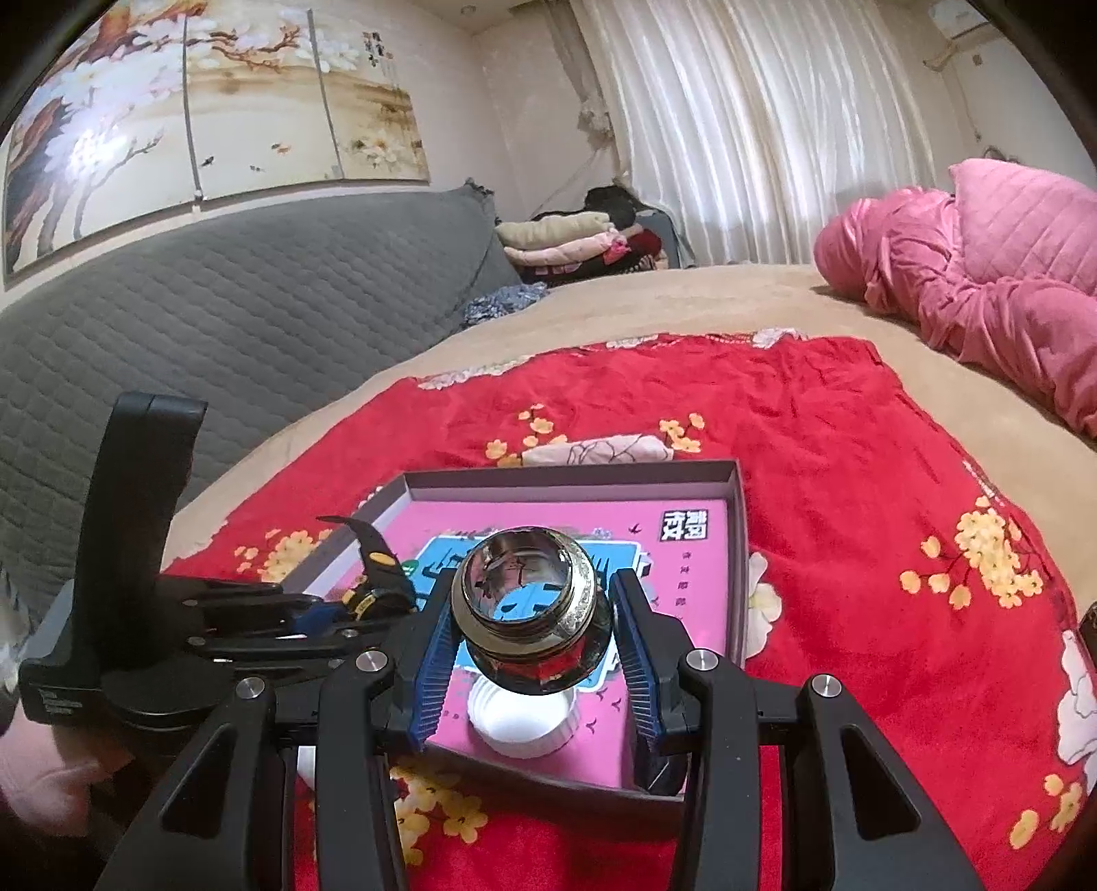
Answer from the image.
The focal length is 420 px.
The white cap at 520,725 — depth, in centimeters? around 16.3 centimeters
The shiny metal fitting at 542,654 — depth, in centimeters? around 8.9 centimeters
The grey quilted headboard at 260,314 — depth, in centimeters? around 74.8 centimeters
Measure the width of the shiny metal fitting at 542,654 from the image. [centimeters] around 3.4 centimeters
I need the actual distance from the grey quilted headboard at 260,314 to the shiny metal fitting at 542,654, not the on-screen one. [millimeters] around 989 millimeters
